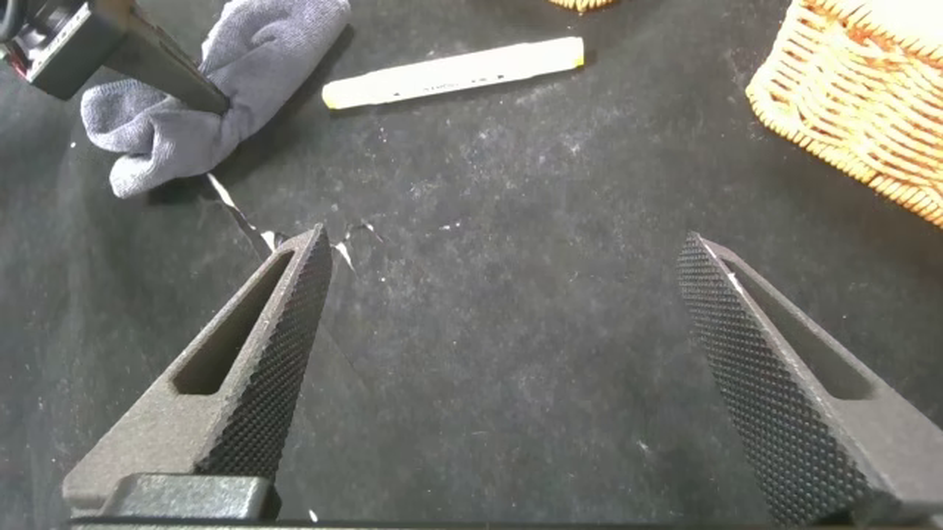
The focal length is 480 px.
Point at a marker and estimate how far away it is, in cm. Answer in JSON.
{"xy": [448, 74], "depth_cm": 27.1}
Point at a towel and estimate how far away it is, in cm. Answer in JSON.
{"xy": [263, 71], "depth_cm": 29.4}
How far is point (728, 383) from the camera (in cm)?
10.3
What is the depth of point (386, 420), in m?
0.211
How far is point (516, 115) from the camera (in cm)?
26.0
